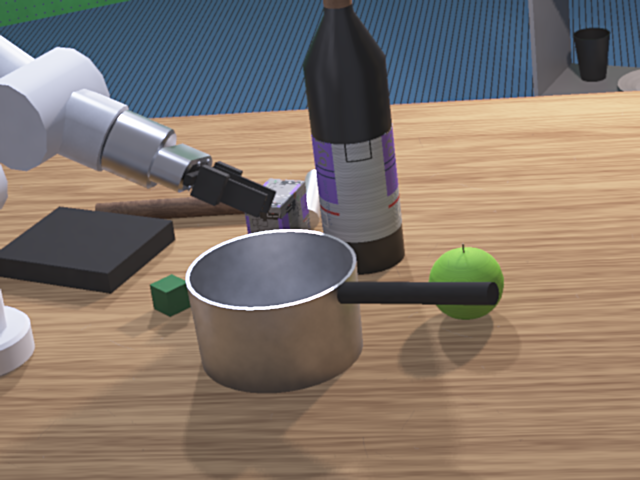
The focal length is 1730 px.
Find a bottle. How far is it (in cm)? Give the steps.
Position in the image: (354, 139)
Endpoints: (312, 140), (392, 132)
Size in pixels = sqrt((392 - 312)^2 + (140 - 132)^2) = 80 px
True size: about 8.5 cm
Distance = focal length * true size / size in pixels = 1730 * 8.5 / 80 = 183.8 cm
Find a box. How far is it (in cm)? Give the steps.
Position in the image: (85, 249)
Endpoints: (12, 241), (153, 258)
Size in pixels = sqrt((153 - 12)^2 + (258 - 241)^2) = 142 px
True size: about 17.0 cm
Distance = focal length * true size / size in pixels = 1730 * 17.0 / 142 = 207.1 cm
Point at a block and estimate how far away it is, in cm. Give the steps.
Position in the image: (170, 295)
Endpoints: (166, 276), (173, 315)
Size in pixels = sqrt((173 - 166)^2 + (315 - 276)^2) = 40 px
True size: about 4.4 cm
Distance = focal length * true size / size in pixels = 1730 * 4.4 / 40 = 190.3 cm
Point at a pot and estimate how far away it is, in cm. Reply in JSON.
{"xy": [299, 328], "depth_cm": 165.3}
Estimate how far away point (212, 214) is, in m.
2.056
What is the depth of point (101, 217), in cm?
203.6
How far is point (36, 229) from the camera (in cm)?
202.5
